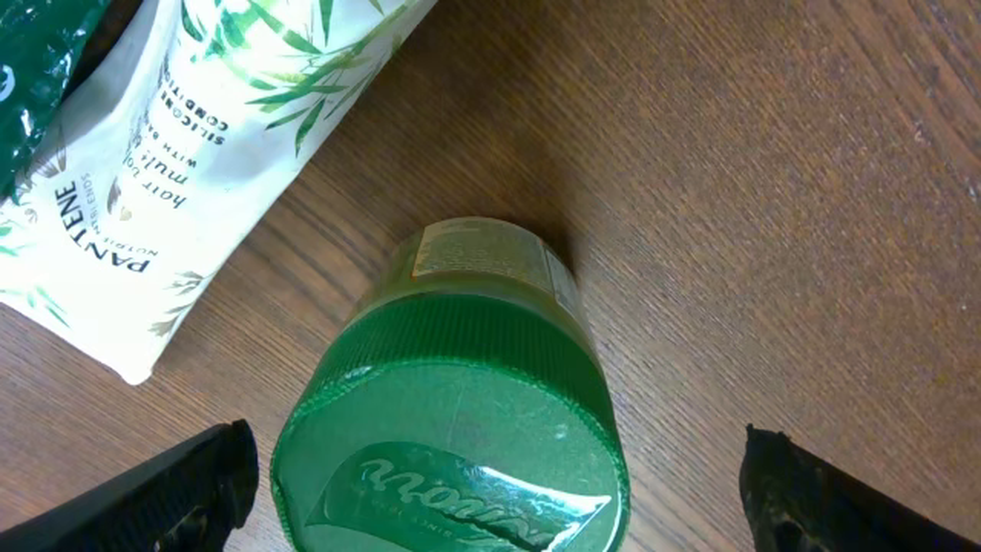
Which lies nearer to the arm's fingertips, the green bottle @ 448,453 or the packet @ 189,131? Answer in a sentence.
It's the green bottle.
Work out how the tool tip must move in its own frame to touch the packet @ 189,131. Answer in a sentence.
It's 65 mm to the left, 55 mm up and 39 mm forward in the gripper's frame.
